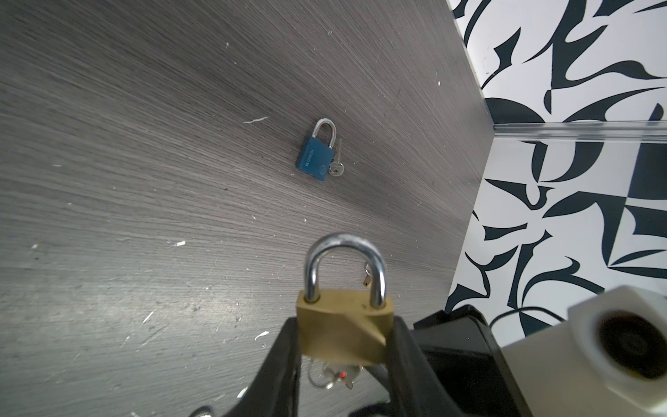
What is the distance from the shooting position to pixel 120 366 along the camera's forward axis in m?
0.18

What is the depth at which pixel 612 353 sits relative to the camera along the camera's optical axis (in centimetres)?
10.0

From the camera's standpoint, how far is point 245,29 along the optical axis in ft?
0.64

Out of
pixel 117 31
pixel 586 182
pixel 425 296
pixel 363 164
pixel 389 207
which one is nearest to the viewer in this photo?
pixel 117 31

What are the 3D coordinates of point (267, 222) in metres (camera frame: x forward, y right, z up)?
(0.240, -0.077, -0.023)

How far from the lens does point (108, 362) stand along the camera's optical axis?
17.2 centimetres

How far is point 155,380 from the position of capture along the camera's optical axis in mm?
195

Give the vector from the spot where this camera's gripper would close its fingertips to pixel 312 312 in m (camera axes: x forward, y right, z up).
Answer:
(-0.011, -0.010, 0.013)

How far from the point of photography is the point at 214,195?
20.1 cm

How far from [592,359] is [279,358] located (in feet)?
0.45

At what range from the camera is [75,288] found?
0.503 feet

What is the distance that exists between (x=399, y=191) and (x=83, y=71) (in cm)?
37.0

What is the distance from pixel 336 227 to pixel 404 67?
0.807ft

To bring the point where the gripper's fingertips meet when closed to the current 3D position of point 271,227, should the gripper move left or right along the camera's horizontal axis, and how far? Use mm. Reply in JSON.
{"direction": "left", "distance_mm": 73}

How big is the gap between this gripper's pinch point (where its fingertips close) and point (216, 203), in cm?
16.1

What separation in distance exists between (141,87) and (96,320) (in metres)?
0.15

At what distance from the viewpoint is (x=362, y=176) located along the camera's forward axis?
329 mm

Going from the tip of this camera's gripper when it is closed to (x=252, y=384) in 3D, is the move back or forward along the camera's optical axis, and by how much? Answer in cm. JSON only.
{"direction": "back", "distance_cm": 3.1}

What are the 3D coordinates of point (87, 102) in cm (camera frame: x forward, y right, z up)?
(14.3, -15.6, 5.5)

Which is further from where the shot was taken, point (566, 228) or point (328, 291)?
point (566, 228)

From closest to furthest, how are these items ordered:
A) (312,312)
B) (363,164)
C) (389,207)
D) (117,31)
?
(312,312) < (117,31) < (363,164) < (389,207)

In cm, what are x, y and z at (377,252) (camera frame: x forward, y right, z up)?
(7.7, 1.2, -1.6)

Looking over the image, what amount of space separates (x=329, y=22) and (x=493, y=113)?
2.166 ft

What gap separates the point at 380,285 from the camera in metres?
0.08

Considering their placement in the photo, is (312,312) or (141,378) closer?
(312,312)

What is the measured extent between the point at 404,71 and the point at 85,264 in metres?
0.40

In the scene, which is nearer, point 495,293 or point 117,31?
point 117,31
